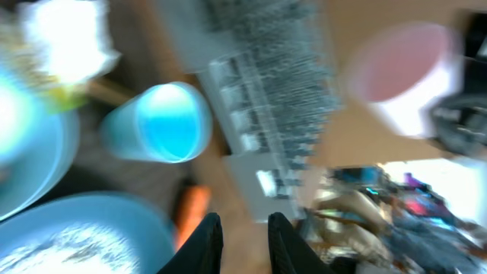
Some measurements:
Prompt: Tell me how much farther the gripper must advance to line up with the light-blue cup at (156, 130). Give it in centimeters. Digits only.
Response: 18.9

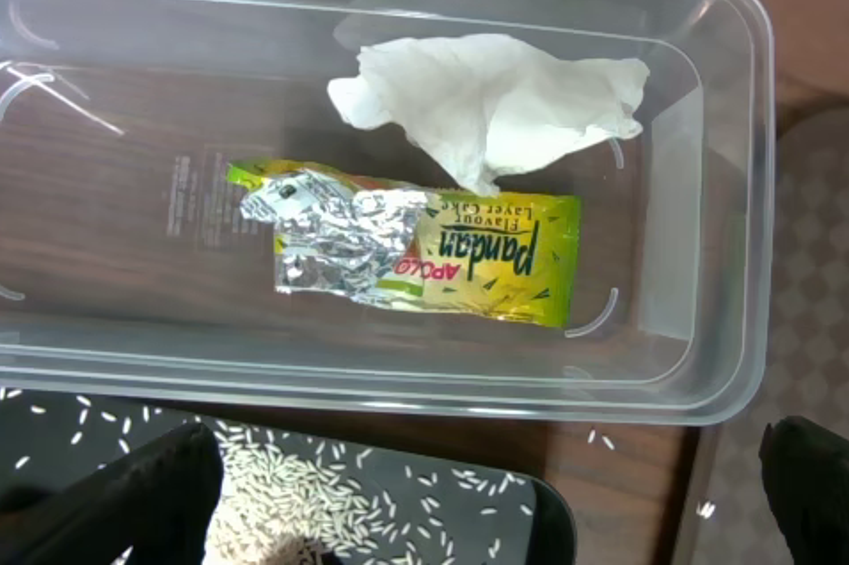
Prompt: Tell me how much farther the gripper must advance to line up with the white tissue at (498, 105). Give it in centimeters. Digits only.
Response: 13.7

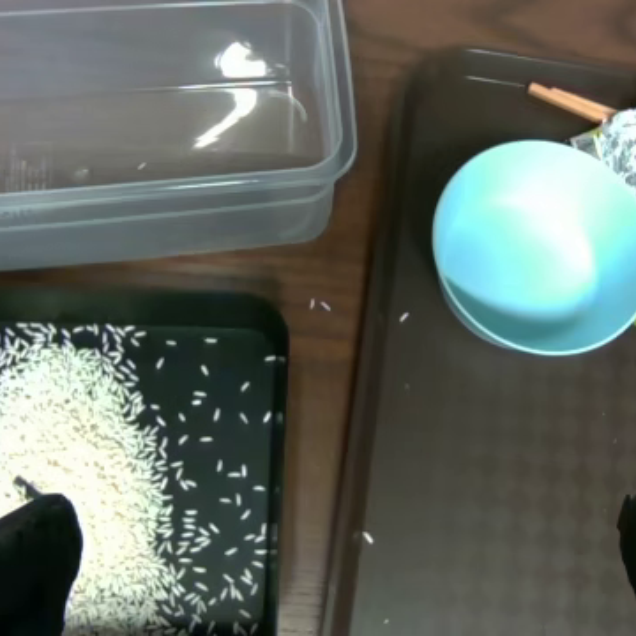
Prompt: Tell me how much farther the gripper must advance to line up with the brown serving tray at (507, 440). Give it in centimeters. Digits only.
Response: 18.8

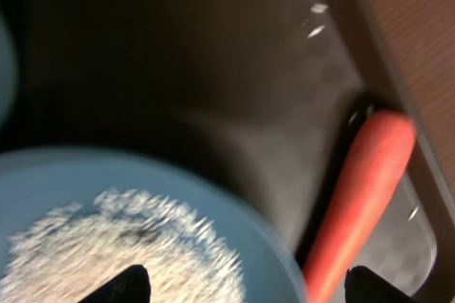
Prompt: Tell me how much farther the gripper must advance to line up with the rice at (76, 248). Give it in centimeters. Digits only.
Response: 6.5

